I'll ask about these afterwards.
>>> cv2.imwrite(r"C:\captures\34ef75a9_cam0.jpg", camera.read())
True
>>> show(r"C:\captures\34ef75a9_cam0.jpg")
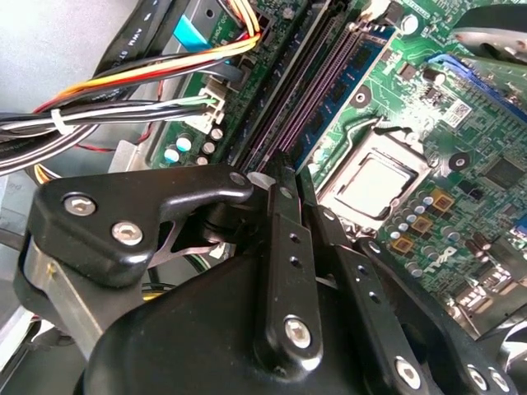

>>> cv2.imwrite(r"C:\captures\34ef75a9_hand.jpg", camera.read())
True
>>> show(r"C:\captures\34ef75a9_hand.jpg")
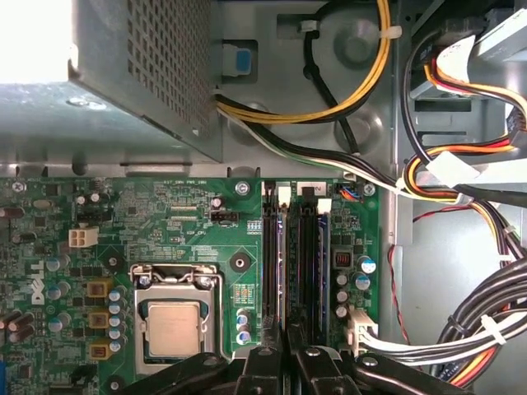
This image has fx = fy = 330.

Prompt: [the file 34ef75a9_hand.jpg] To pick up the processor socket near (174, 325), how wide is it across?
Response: 31 millimeters.

